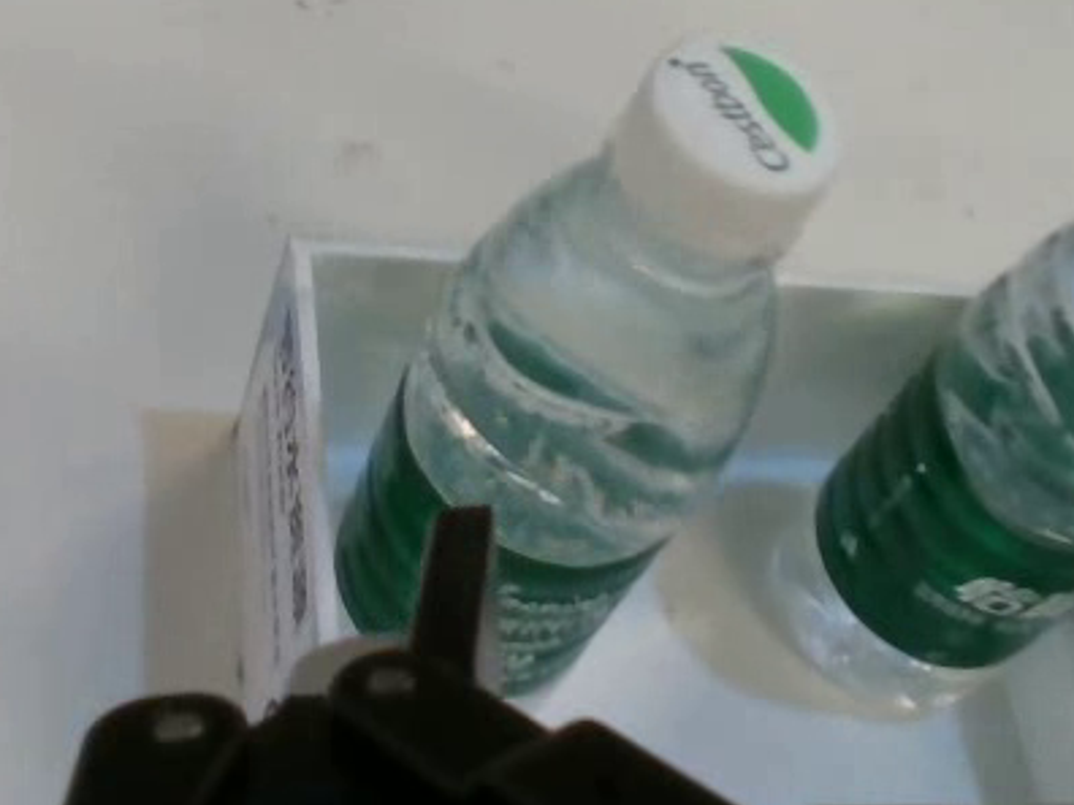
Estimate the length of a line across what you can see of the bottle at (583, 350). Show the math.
True size: about 5.5 cm
Endpoints: (452, 285), (740, 429)
Apparent size = sqrt((740 - 452)^2 + (429 - 285)^2) = 322 px
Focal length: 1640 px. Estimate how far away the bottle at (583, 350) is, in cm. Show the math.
Depth = focal length * true size / apparent size = 1640 * 5.5 / 322 = 28.0 cm
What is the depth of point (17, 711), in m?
0.348
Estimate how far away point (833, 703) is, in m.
0.403
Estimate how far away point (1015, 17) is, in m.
0.600
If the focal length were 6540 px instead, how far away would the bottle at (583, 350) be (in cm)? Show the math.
Depth = focal length * true size / apparent size = 6540 * 5.5 / 322 = 111.7 cm
